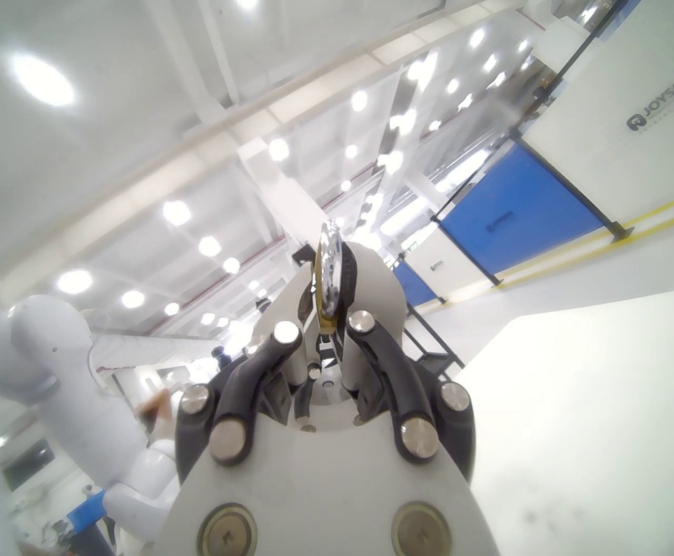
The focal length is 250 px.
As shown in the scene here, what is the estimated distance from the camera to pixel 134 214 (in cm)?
232.5

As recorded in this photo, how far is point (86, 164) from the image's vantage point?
2152mm

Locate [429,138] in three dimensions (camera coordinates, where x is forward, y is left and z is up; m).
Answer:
(4.879, -1.848, 2.498)

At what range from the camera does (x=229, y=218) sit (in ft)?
12.82

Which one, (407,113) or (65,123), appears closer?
(65,123)

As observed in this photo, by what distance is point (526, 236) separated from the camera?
7.536 ft

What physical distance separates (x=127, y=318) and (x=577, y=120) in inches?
235.86

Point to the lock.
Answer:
(331, 265)

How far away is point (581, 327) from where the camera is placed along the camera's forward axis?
0.40 meters

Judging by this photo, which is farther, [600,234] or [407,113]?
[407,113]

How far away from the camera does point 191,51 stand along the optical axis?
2.01 m

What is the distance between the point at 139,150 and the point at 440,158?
219.11 inches

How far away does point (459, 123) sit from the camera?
16.397ft

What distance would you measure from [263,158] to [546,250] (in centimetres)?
291.8

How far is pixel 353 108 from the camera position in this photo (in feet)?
11.68

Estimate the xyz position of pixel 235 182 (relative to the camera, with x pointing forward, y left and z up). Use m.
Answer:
(3.420, 1.356, 1.132)

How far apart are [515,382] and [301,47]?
330.7 centimetres

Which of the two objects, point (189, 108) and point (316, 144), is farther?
point (316, 144)
